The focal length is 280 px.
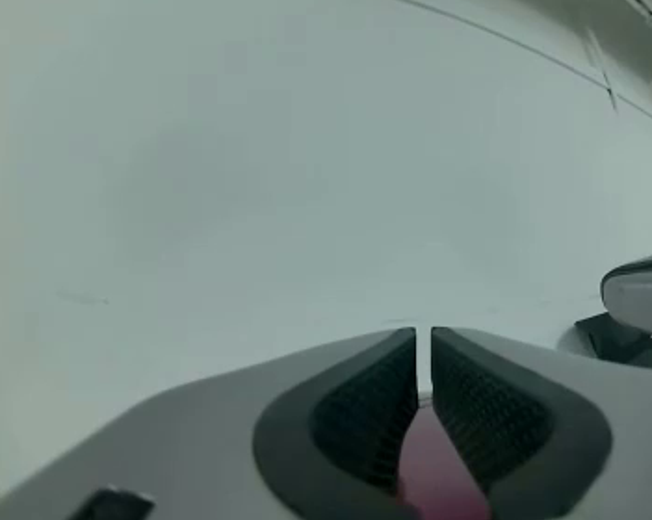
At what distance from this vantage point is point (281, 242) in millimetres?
674

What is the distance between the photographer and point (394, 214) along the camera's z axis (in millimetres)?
695

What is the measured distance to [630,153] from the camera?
0.794 metres

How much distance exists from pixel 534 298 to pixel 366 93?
801 millimetres

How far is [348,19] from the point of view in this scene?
0.727 m

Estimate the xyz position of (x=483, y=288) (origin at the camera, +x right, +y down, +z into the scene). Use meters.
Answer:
(0.418, 0.096, 0.693)

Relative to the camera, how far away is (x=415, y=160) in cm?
70.9

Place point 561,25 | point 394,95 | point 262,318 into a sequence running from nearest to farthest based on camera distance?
point 262,318, point 394,95, point 561,25

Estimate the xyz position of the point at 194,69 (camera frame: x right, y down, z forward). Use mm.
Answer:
(-403, -492, 683)

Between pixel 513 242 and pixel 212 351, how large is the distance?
32.85 inches

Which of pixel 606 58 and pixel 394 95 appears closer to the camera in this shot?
pixel 394 95

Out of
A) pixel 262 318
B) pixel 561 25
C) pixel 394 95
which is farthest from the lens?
pixel 561 25

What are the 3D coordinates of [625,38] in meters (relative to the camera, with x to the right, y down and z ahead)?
(2.345, -1.759, 0.934)

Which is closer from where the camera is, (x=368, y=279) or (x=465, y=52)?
(x=368, y=279)

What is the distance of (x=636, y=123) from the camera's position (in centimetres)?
82.0

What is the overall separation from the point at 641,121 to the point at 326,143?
1915mm

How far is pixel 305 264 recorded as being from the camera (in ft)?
2.212

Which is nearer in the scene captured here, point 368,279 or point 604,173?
point 368,279

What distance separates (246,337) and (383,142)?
58.7 centimetres

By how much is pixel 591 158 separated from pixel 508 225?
628 mm

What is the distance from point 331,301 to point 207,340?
288 mm

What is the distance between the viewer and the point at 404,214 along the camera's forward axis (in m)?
0.697

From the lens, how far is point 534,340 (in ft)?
2.252
